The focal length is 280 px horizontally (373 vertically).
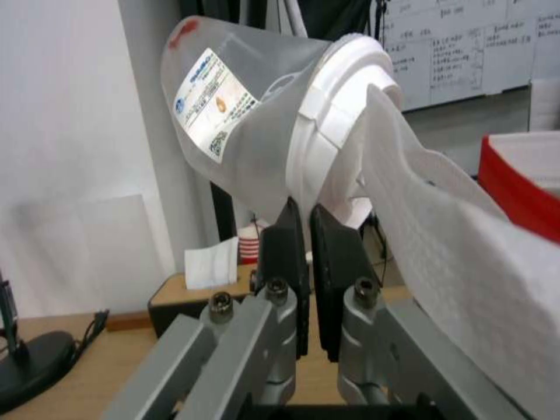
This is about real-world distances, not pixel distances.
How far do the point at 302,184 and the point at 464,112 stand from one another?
2.56m

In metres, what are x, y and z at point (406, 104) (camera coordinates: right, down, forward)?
(0.953, -0.607, 2.138)

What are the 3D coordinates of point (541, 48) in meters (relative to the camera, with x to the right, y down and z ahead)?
(1.764, -0.827, 1.901)

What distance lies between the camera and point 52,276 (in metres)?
0.71

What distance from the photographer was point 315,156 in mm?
135

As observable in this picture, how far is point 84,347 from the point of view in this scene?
602 mm

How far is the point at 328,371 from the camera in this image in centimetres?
46.0

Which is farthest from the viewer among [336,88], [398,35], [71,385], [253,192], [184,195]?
[398,35]

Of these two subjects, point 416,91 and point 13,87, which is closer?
point 13,87

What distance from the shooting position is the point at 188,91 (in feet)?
0.60

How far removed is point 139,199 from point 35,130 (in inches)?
10.57

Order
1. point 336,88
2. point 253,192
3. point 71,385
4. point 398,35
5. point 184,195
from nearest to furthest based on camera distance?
point 336,88 → point 253,192 → point 71,385 → point 184,195 → point 398,35

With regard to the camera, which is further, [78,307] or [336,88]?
[78,307]

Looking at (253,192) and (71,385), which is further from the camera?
(71,385)

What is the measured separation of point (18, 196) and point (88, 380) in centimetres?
38.5

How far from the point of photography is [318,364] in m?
0.47

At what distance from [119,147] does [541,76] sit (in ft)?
8.55

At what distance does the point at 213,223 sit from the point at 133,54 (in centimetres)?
38.5

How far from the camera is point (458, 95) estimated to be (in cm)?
205.9

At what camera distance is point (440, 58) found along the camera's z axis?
78.99 inches

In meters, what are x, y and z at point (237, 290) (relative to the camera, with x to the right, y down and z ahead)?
(-0.086, 0.118, 0.556)

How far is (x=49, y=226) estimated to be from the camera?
665mm

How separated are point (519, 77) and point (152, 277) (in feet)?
8.23
